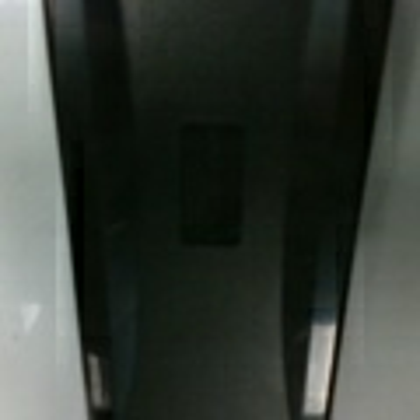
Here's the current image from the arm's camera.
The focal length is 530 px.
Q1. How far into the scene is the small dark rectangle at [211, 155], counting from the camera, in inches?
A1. 3.2 inches

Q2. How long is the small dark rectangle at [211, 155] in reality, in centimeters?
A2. 2.0 centimeters

